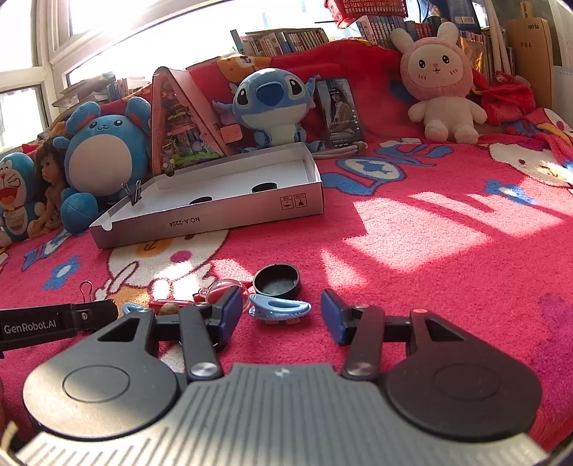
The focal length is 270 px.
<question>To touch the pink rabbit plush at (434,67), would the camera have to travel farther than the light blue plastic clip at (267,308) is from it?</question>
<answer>yes</answer>
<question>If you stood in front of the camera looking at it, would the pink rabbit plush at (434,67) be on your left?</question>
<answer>yes</answer>
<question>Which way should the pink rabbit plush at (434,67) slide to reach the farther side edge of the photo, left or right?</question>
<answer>left</answer>
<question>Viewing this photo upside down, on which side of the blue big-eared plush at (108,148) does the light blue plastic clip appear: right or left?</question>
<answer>left</answer>
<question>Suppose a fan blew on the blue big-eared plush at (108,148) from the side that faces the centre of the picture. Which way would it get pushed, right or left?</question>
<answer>left</answer>
